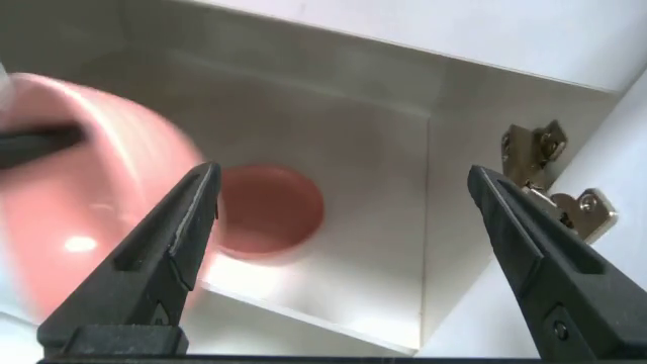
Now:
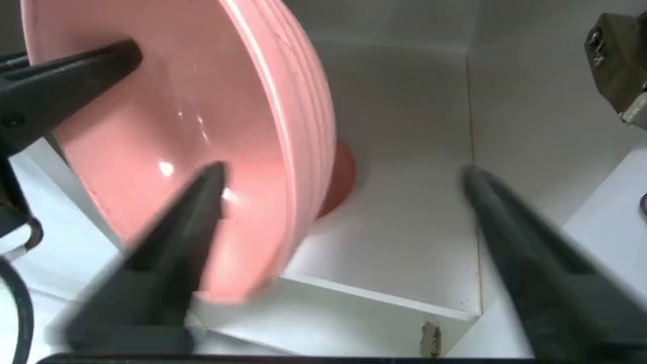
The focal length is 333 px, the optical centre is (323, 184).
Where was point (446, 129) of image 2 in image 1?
[404, 183]
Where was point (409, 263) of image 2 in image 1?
[362, 301]
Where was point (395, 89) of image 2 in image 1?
[364, 142]
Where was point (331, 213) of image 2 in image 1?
[291, 249]
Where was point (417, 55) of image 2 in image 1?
[385, 114]
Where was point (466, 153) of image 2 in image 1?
[419, 206]
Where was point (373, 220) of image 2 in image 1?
[333, 259]
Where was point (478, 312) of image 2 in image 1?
[418, 346]
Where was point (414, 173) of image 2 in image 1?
[373, 219]
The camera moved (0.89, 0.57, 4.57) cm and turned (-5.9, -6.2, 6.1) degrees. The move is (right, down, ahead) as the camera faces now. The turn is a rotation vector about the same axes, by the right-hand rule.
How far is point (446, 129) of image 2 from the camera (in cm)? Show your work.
Same point in image 1: (404, 183)
Lens distortion: small
With the camera's turn undone = (404, 183) rotated by (5.9, 6.2, -6.1) degrees = (442, 137)
Parallax in y = 137 - 129 = 8 px, too small to triangulate
Estimated depth ≈ 49.7 cm
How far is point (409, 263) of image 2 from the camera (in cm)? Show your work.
Same point in image 1: (362, 301)
Lens distortion: small
With the camera's turn undone = (362, 301) rotated by (5.9, 6.2, -6.1) degrees = (408, 259)
Parallax in y = 259 - 263 = -4 px, too small to triangulate
Estimated depth ≈ 34.8 cm
